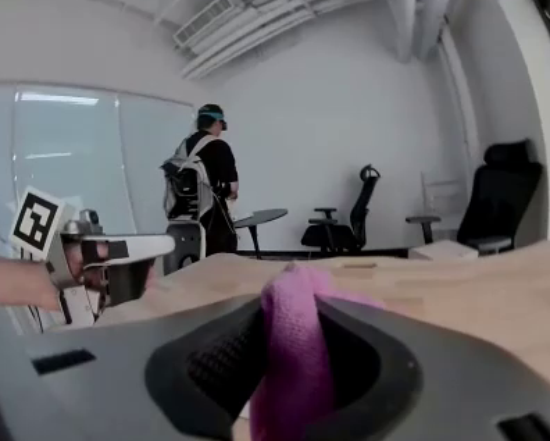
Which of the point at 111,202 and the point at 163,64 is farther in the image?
the point at 163,64

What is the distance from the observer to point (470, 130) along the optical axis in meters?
1.105

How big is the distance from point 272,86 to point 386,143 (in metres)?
1.529

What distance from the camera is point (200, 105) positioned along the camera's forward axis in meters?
2.718

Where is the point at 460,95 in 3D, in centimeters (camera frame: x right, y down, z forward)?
(140.0, -90.1, 106.7)

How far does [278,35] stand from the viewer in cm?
206.0

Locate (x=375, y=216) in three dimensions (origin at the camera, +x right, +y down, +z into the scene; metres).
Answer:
(1.053, -0.026, 2.067)

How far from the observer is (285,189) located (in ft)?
8.234

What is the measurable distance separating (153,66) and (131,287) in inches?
121.34

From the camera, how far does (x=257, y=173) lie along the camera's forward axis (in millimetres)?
2647

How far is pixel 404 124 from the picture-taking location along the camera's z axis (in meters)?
1.689

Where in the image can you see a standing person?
(204, 169)

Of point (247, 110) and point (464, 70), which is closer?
point (464, 70)

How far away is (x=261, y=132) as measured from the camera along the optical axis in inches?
97.97

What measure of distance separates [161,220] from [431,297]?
8.589 ft

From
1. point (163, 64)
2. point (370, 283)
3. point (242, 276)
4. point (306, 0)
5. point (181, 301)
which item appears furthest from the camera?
point (163, 64)

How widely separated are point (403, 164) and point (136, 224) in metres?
2.876

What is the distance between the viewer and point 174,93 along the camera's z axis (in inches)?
93.55
